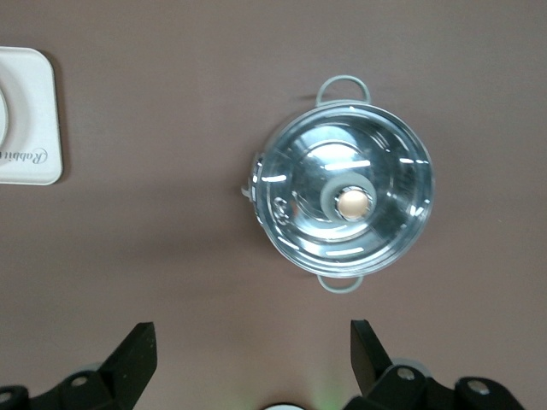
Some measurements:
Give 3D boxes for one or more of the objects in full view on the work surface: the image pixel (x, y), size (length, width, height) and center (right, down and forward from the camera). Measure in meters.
pot with glass lid: [343, 190], [0.288, 0.260, 0.182], [0.109, -0.001, 0.484] m

